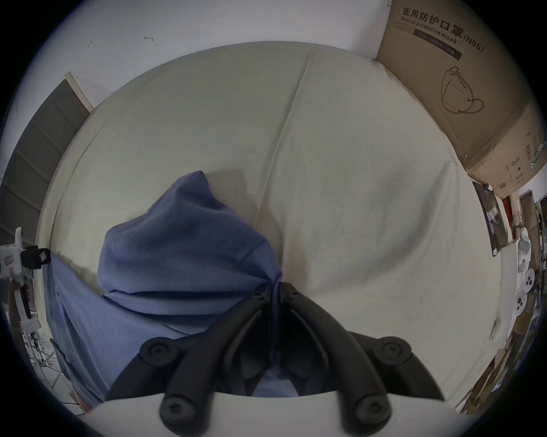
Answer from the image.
- depth of the surface at (339, 103): 17.6 cm.
- camera-to-surface at (375, 281) distance: 10.4 cm.
- the surface at (222, 319) distance from lens: 6.4 cm.
